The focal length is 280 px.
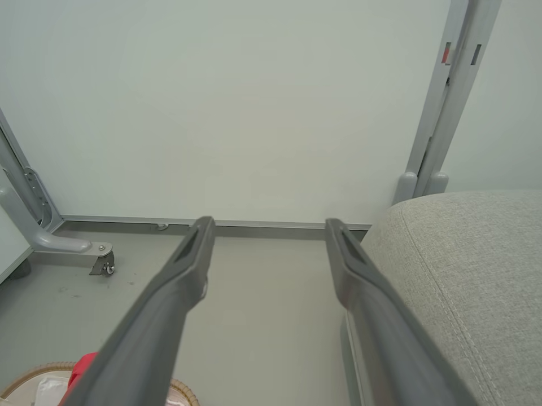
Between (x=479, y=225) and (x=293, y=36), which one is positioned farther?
(x=293, y=36)

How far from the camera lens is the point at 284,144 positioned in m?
0.622

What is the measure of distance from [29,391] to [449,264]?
22.37 inches

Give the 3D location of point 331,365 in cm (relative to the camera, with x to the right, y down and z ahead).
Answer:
(11.5, 30.7, 52.4)

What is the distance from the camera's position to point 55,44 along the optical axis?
517mm

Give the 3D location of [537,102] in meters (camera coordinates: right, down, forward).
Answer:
(0.521, -0.198, 0.539)

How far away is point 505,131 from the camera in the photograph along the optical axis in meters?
0.579

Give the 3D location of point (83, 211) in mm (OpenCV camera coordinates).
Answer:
(-542, 26, 771)

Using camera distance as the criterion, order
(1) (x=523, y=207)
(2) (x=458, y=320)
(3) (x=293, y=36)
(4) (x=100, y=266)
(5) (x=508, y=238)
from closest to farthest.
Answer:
(2) (x=458, y=320), (5) (x=508, y=238), (1) (x=523, y=207), (3) (x=293, y=36), (4) (x=100, y=266)

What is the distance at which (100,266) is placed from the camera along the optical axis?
2.173ft

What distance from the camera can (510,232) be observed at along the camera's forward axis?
0.297 metres

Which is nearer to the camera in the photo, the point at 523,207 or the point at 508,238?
the point at 508,238

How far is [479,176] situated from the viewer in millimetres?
643

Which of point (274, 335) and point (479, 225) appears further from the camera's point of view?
point (274, 335)

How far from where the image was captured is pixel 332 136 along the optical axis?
60.8 cm

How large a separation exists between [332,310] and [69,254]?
66.1cm

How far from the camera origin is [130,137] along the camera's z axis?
0.632 metres

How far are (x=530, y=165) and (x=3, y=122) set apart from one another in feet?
4.023

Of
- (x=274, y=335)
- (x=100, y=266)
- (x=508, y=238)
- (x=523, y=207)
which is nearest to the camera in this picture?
(x=508, y=238)

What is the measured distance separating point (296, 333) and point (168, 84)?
1.903 ft

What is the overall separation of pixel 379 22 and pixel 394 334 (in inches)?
22.41

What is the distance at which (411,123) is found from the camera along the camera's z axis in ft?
1.914

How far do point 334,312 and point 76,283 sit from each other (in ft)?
2.109
